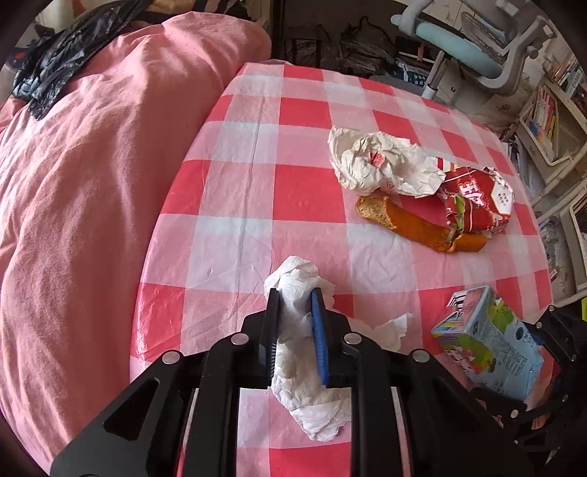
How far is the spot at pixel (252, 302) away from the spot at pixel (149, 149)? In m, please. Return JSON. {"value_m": 0.158}
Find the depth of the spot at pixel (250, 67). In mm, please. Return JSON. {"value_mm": 256}
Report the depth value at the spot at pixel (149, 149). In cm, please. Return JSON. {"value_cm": 16.0}
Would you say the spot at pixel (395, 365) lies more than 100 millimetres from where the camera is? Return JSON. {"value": false}
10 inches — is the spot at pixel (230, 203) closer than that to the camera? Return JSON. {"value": true}
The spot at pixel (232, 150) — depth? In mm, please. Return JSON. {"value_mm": 188}
